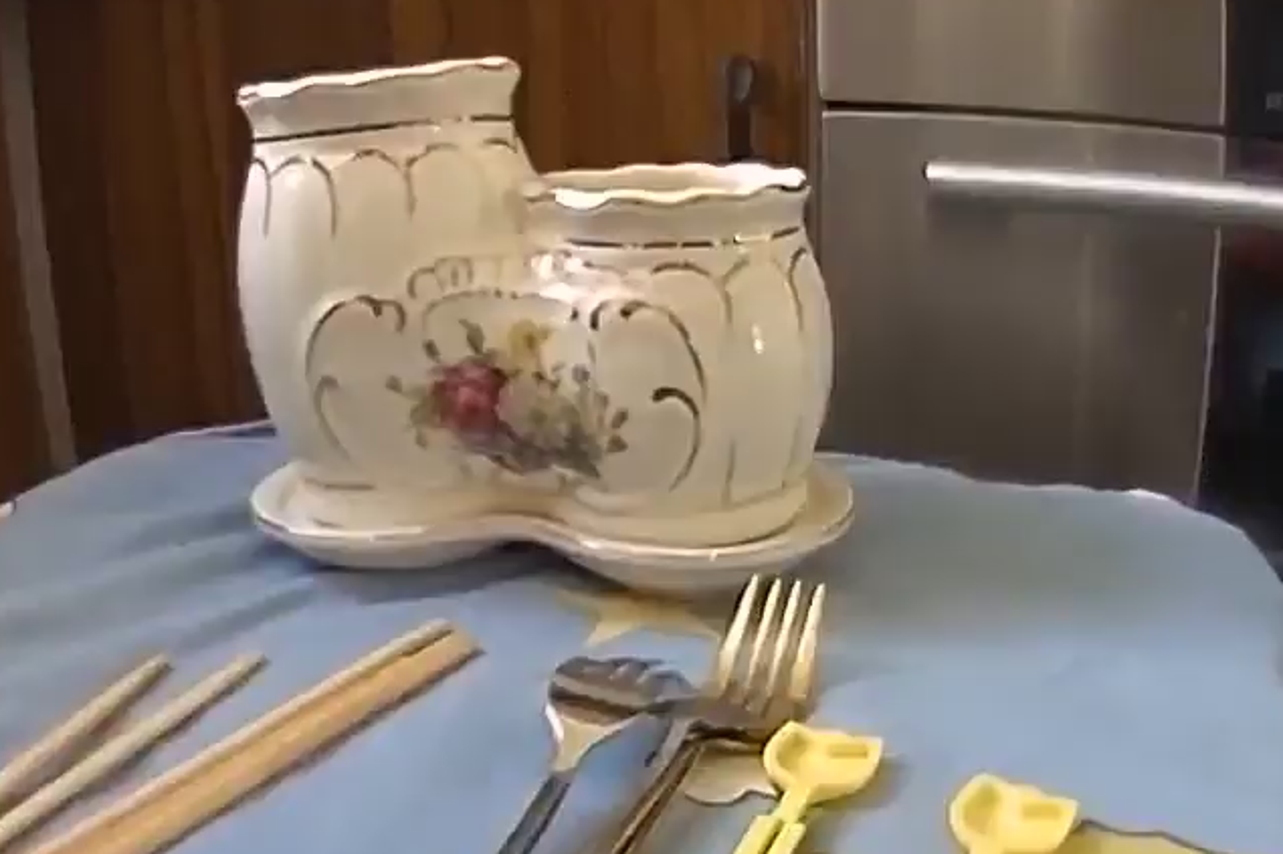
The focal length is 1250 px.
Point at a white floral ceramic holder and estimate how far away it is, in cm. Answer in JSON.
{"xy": [481, 340], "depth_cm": 33.1}
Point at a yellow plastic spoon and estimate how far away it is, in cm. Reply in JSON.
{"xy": [997, 822], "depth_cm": 24.2}
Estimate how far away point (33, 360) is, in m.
0.72
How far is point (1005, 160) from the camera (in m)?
0.55
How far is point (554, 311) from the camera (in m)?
0.32
